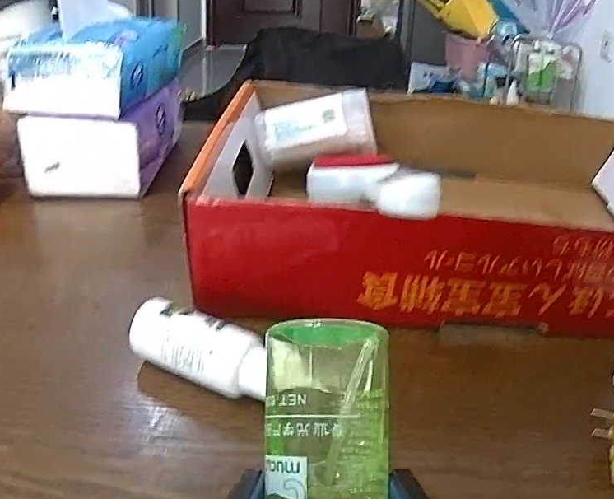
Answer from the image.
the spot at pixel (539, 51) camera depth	179.6 cm
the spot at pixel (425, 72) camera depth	283.0 cm
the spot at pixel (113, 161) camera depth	43.8 cm
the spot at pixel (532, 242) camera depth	28.5 cm
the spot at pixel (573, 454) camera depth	24.2 cm
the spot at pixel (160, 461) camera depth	23.6 cm
